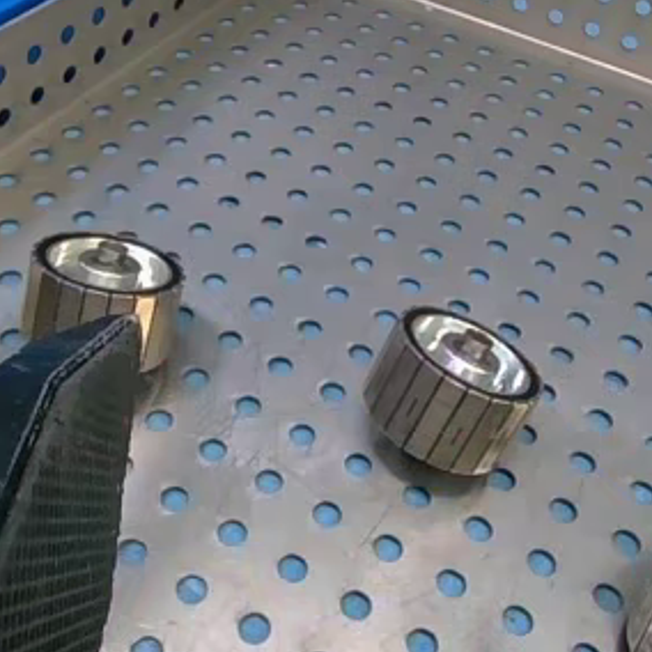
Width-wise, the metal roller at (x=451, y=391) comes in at 34 millimetres.
